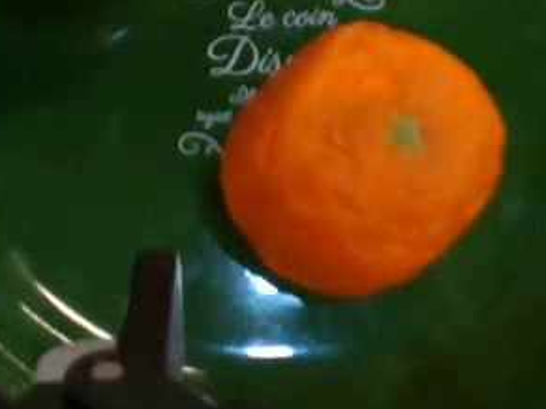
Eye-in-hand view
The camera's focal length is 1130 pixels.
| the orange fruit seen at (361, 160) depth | 0.25 m |
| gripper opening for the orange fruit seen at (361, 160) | 0.07 m |
